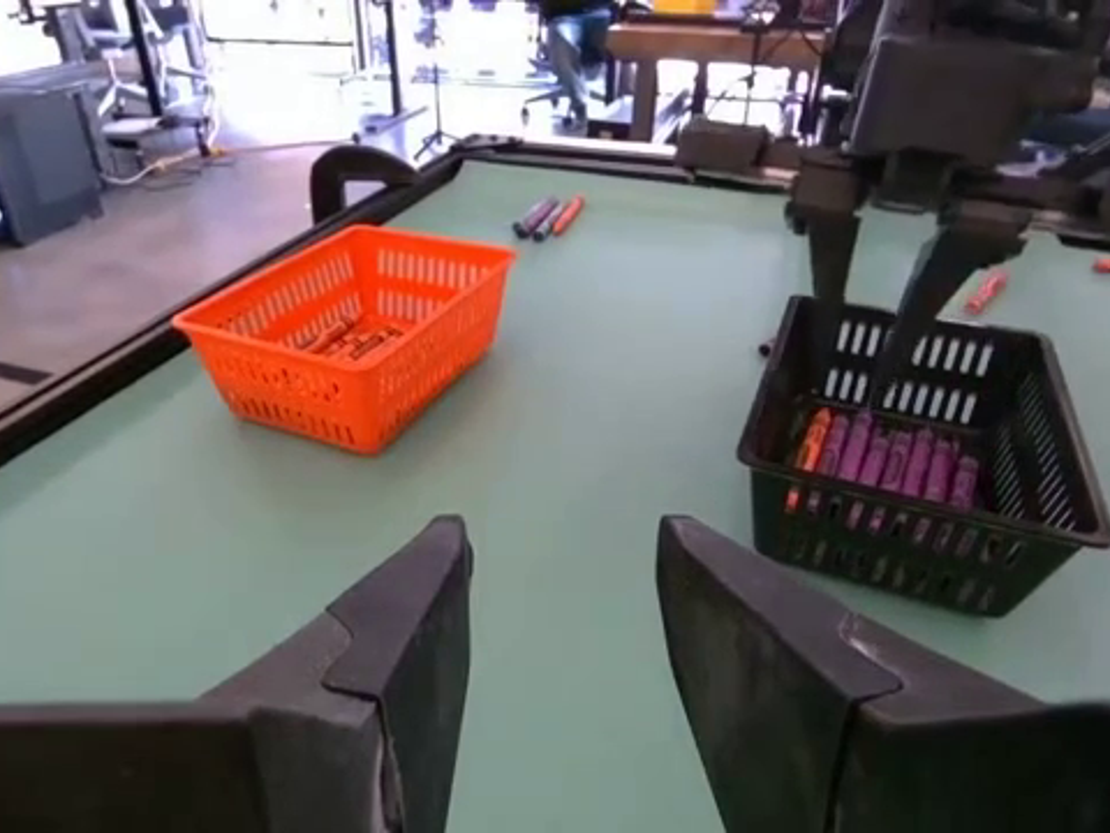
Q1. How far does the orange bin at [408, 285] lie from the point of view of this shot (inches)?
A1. 18.3in.

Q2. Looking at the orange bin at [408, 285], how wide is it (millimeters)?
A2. 174mm.

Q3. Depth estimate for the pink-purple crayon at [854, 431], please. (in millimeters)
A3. 365mm.

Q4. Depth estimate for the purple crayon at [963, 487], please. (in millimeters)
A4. 339mm.

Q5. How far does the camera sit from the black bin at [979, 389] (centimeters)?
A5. 36.5cm.

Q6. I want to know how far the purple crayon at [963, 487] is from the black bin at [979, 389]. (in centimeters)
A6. 5.8cm.

